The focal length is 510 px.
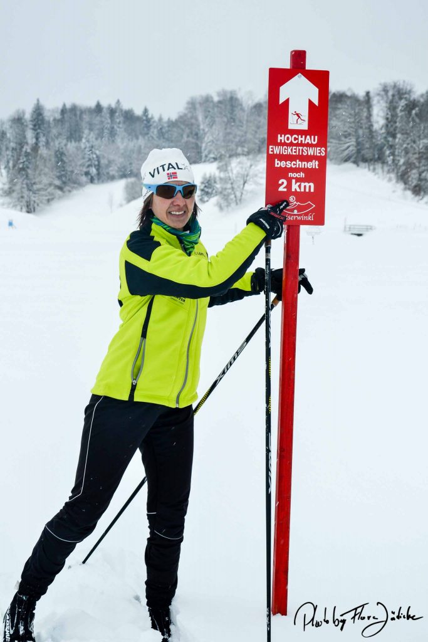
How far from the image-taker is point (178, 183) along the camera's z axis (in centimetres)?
209

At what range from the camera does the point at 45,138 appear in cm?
7844

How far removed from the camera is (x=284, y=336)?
2188 mm

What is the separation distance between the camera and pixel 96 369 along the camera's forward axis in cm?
564

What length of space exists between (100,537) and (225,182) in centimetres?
4126

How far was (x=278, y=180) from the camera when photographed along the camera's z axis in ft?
6.94

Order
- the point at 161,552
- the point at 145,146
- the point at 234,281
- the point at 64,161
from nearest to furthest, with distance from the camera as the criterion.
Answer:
the point at 234,281, the point at 161,552, the point at 64,161, the point at 145,146

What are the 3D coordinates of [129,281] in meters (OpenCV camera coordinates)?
(-0.32, -0.15, 1.96)

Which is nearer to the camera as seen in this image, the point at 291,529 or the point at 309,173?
the point at 309,173

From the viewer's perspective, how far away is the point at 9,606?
6.86 ft

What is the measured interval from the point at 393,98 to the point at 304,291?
49.7m

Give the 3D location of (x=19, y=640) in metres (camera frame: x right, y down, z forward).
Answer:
(-0.76, 1.25, 2.00)

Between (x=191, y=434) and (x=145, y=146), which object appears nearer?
(x=191, y=434)

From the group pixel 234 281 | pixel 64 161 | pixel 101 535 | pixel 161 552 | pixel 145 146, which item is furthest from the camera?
pixel 145 146

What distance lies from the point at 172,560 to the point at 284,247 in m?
1.44

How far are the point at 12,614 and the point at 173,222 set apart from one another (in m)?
1.69

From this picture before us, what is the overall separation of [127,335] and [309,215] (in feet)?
2.95

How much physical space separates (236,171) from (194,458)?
42135 mm

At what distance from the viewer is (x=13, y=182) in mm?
58938

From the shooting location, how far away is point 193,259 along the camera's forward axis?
1.86 m

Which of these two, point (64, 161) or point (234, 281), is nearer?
point (234, 281)

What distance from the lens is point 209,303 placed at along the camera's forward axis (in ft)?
8.45

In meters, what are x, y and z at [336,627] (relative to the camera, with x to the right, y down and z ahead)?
(0.53, 1.34, 2.24)
